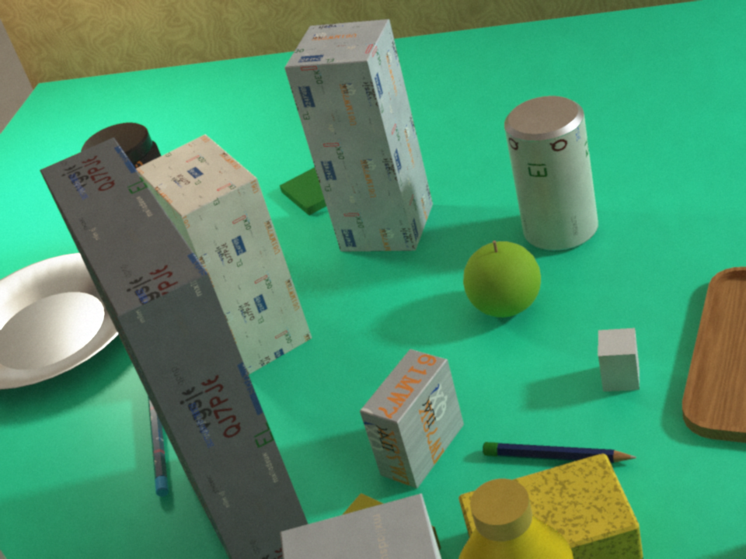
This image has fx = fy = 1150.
How much distance separates the camera from the plate located at <50, 321>? Answer in mm. -> Approx. 1090 millimeters
Is it more than 690 millimeters from the camera to the can located at <552, 172>? -> Yes
Which is nearer in depth, the spot at pixel <573, 477> or the box located at <231, 245>? -> The spot at pixel <573, 477>
Of the pencil located at <551, 452> and the spot at pixel <108, 134>, which has the smaller depth? -> The pencil located at <551, 452>
nearer the camera? the spot at pixel <223, 284> or the spot at pixel <152, 145> -> The spot at pixel <223, 284>
Estimate how far from the lens the spot at pixel <406, 274> is. Answer in mm. -> Approx. 1030 millimeters
Tell me the distance from the viewpoint to the spot at pixel <587, 206>. Answer in mm. -> Approx. 985 millimeters
